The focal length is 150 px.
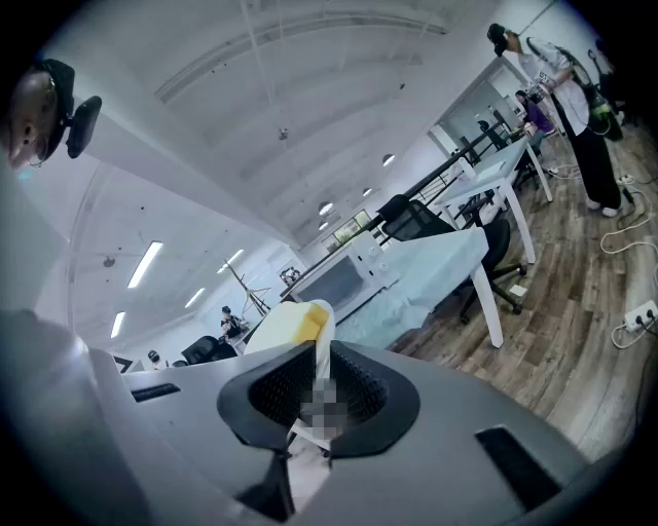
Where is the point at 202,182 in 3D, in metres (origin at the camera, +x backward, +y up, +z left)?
(-1.058, 0.719, 1.099)

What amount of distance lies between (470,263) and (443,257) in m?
0.112

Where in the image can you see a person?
(559,81)

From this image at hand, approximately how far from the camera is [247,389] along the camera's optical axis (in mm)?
47

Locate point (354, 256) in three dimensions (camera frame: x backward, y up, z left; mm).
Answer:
(-635, 32, -111)

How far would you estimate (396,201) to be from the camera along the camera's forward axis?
1.269 m

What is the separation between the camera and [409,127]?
3.808 metres

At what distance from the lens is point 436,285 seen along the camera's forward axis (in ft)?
1.544

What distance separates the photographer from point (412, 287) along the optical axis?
0.499 m

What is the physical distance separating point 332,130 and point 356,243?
404.0 centimetres

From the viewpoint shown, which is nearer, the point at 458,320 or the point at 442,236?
the point at 442,236

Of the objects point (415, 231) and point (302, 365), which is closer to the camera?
point (302, 365)

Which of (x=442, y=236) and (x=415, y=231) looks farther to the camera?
(x=415, y=231)

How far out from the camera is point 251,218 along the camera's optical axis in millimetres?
2177

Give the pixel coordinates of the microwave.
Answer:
[344, 277]

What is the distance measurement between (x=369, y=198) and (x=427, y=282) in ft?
20.606

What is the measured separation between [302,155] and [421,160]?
4210 millimetres

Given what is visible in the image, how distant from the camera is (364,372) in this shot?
6.9cm

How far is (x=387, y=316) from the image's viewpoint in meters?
0.476
